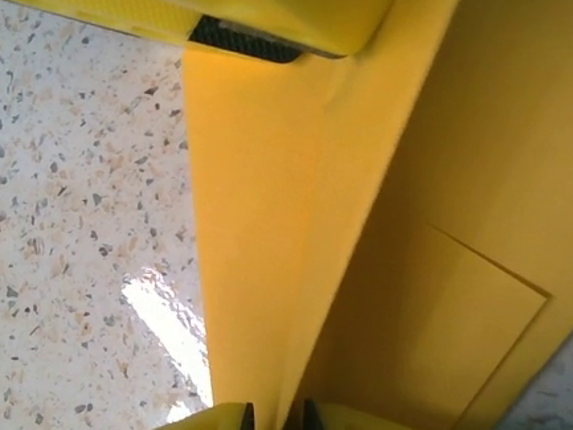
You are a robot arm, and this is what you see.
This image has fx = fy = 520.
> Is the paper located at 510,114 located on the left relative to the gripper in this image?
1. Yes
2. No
2
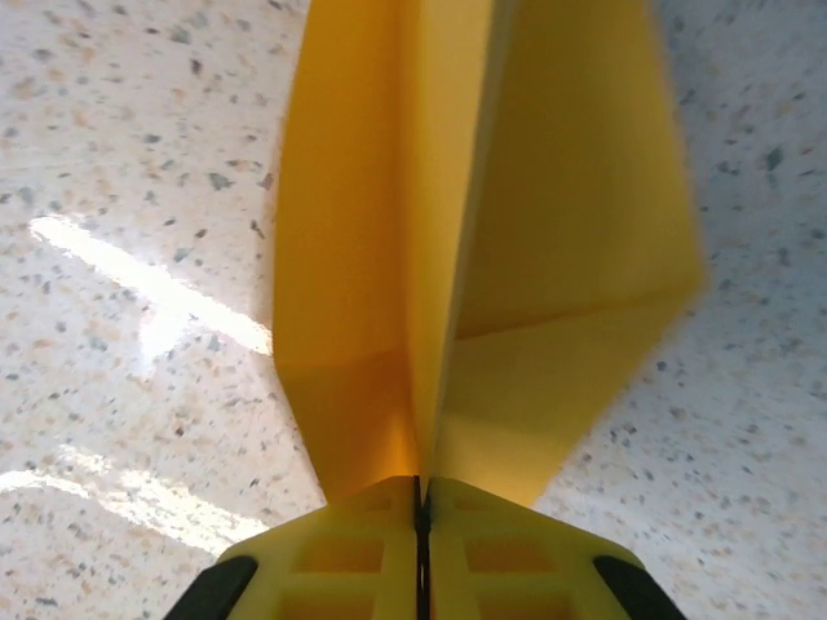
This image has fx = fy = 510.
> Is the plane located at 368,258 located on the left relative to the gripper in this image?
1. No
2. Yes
2
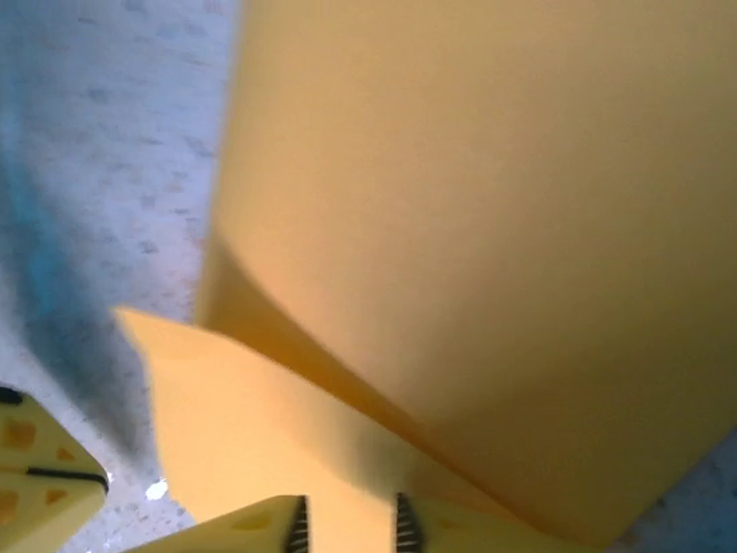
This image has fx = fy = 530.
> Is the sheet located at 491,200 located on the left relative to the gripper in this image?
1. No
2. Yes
1
